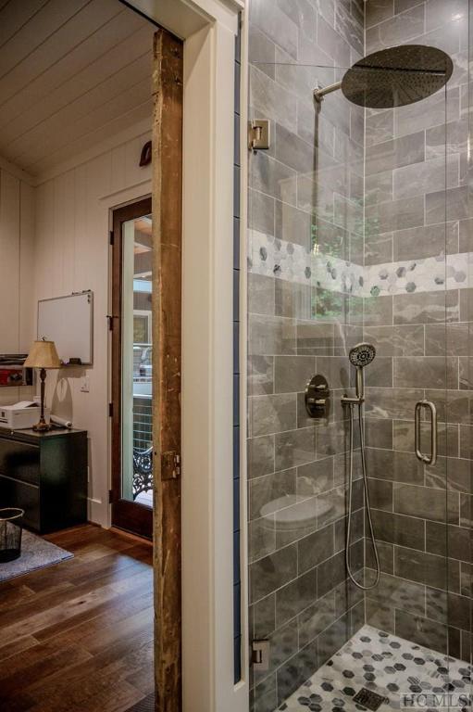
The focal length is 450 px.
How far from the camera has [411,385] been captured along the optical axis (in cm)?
192

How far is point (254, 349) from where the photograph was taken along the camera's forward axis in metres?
1.58

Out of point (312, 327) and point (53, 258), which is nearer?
point (312, 327)

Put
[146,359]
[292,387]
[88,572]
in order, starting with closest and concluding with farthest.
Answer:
[292,387] → [88,572] → [146,359]

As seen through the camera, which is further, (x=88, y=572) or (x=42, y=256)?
(x=42, y=256)

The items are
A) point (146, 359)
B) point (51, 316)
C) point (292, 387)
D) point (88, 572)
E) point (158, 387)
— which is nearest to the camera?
point (158, 387)

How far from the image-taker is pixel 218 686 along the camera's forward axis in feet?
4.62

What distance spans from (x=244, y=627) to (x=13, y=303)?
3.81 metres

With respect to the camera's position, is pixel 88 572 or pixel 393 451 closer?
pixel 393 451

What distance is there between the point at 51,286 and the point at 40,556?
2.36 metres

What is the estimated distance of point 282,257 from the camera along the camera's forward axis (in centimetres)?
169

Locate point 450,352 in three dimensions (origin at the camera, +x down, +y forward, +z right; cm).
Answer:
(-1, 190, 89)

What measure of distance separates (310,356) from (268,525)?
2.14ft

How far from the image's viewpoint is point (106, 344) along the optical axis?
3566 millimetres

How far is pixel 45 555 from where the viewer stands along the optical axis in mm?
3068

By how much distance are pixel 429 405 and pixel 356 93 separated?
4.34ft

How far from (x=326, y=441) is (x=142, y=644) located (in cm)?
130

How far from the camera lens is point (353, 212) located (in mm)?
1964

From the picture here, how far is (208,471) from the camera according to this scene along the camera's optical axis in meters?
1.42

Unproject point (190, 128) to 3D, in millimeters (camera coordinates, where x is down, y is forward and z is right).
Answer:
(-740, 1480, -151)

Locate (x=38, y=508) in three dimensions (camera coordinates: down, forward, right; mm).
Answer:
(1147, 3424, -1492)

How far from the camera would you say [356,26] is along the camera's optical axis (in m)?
2.25

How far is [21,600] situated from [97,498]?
1.15 meters
